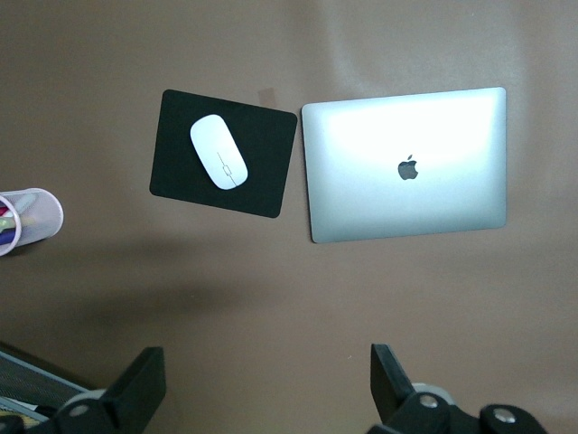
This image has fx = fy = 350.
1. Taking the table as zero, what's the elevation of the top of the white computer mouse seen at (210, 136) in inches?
1.0 inches
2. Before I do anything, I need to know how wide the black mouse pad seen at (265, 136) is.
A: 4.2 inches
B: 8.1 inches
B
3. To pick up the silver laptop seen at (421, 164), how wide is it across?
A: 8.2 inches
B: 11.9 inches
A
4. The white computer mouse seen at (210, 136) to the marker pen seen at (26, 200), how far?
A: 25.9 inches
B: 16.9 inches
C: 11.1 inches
C
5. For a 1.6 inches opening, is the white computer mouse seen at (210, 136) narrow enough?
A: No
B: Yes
A
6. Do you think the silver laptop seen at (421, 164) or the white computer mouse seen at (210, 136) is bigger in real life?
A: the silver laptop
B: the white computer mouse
A
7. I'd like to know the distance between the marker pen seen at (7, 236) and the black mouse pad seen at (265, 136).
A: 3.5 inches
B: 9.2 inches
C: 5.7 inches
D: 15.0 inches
D
